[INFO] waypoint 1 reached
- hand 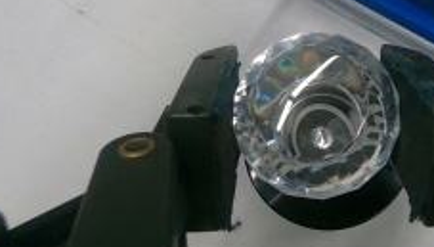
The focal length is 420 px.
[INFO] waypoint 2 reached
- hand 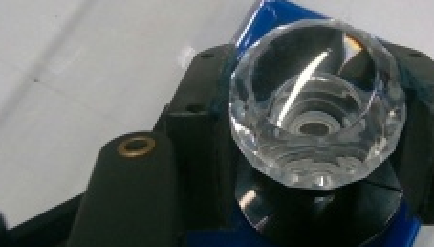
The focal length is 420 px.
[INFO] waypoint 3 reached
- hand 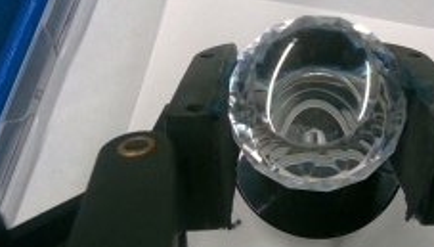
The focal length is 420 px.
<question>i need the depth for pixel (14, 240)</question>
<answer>roughly 7.2 centimetres</answer>
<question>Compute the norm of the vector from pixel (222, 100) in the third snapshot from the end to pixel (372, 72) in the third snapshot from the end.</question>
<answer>roughly 3.5 centimetres</answer>
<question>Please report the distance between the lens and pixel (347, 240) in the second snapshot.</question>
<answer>roughly 10.5 centimetres</answer>
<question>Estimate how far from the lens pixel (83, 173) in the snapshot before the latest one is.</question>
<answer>roughly 16.5 centimetres</answer>
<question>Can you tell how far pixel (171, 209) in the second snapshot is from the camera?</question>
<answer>roughly 6.4 centimetres</answer>
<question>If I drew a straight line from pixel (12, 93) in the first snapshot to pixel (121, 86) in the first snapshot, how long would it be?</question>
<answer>roughly 4.5 centimetres</answer>
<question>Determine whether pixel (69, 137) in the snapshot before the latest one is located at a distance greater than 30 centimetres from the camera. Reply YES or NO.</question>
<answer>NO</answer>
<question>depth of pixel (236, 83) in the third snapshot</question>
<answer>roughly 8.8 centimetres</answer>
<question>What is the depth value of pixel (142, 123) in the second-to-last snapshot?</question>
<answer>roughly 16.7 centimetres</answer>
